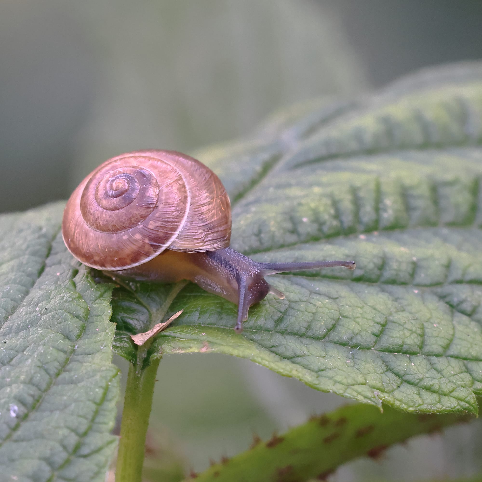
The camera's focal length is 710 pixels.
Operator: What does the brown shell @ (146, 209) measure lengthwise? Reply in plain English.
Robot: It's 1.3 cm long.
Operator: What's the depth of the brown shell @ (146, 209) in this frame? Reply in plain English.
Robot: About 5.4 cm from the camera.
